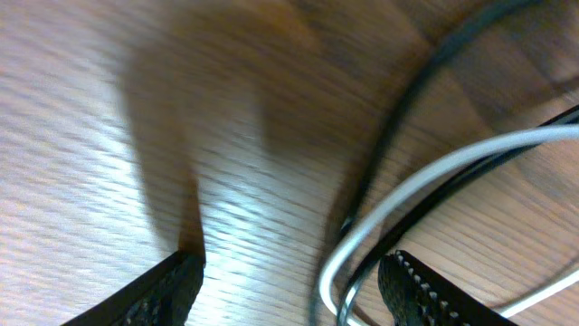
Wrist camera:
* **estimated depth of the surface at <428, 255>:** 10.4 centimeters.
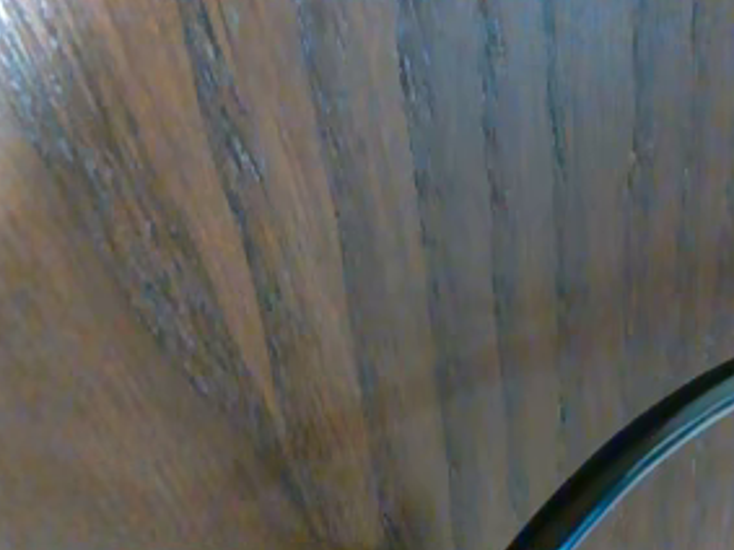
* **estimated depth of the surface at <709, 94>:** 7.7 centimeters.
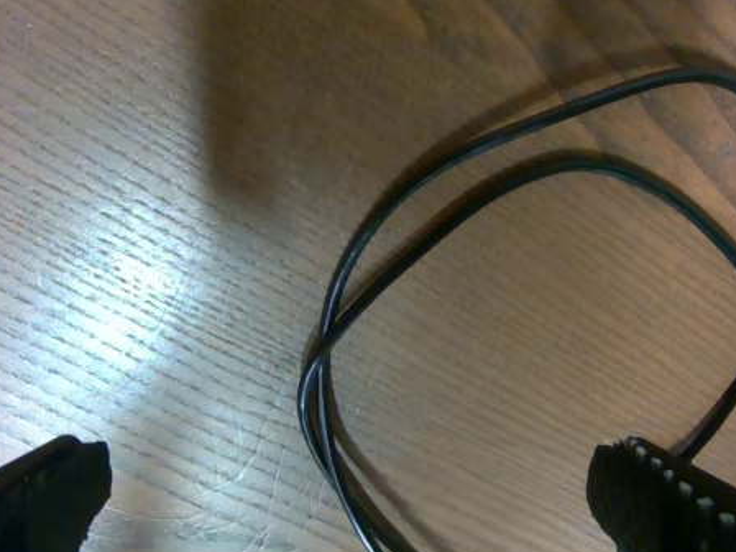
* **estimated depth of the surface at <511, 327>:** 19.1 centimeters.
